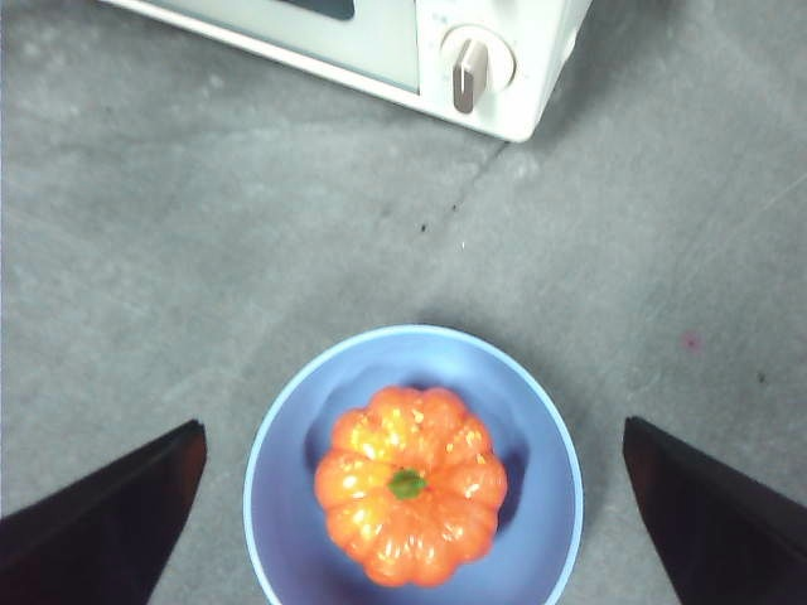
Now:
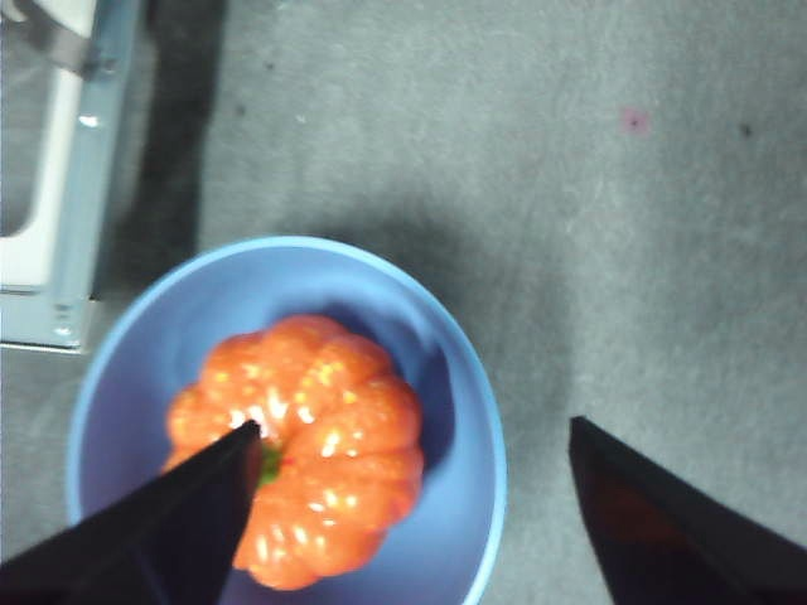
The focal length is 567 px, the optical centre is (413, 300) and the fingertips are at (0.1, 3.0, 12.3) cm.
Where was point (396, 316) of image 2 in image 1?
[500, 413]
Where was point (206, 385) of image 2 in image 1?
[381, 413]
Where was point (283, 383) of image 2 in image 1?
[439, 433]
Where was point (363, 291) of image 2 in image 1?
[482, 386]
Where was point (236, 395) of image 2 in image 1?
[404, 429]
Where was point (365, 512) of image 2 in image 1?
[468, 543]
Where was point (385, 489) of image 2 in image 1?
[484, 532]
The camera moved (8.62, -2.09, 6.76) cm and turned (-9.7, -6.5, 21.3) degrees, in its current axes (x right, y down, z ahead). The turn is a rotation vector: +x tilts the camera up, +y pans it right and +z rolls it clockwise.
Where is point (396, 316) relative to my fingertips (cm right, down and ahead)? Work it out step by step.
Match in image 1: (500, 413)
Lens distortion: small
Corrected for the turn = (500, 413) rotated by (9.7, 6.5, -21.3) degrees = (582, 268)
Disparity in x = 582 - 396 = 186 px
Pixels from centre = 582 - 413 = 169 px
Depth = (focal length * move right - pixels from centre * move ahead) / disparity = (567 * 8.62 - 169 * 6.76) / 186 = (4887.54 - 1142.44) / 186 = 3745.1 / 186 = 20.1 cm
Right of the camera = (x - centre x) * depth / focal length = (396 - 413) * 20.1 / 567 = -0.6 cm
Down from the camera = (y - centre y) * depth / focal length = (316 - 300) * 20.1 / 567 = 0.6 cm
From the fingertips = (right, down, depth) - fingertips = (-0.6, 0.6, 20.1) - (0.1, 3.0, 12.3) = (-0.7, -2.4, 7.8) cm
Between the fingers? no
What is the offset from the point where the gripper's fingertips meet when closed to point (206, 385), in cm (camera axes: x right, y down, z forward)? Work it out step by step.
Match in image 1: (381, 413)
Lens distortion: small
Corrected for the turn = (381, 413) rotated by (9.7, 6.5, -21.3) degrees = (469, 310)
Disparity in x = 469 - 206 = 263 px
Pixels from centre = 469 - 413 = 56 px
Depth = (focal length * move right - pixels from centre * move ahead) / disparity = (567 * 8.62 - 56 * 6.76) / 263 = (4887.54 - 378.56) / 263 = 4508.98 / 263 = 17.1 cm
Right of the camera = (x - centre x) * depth / focal length = (206 - 413) * 17.1 / 567 = -6.2 cm
Down from the camera = (y - centre y) * depth / focal length = (385 - 300) * 17.1 / 567 = 2.6 cm
From the fingertips = (right, down, depth) - fingertips = (-6.2, 2.6, 17.1) - (0.1, 3.0, 12.3) = (-6.3, -0.4, 4.8) cm
Between the fingers? no
